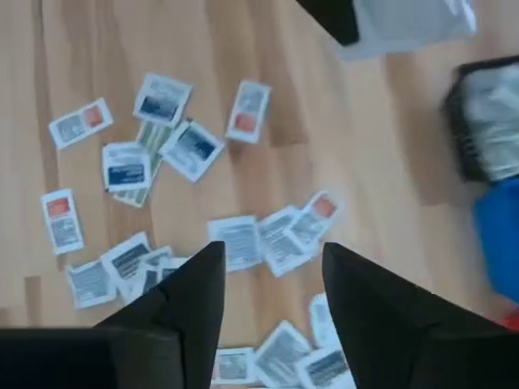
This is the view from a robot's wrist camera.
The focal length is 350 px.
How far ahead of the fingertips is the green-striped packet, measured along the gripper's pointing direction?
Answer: Approx. 0.26 m.
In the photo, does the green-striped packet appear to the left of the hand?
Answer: Yes
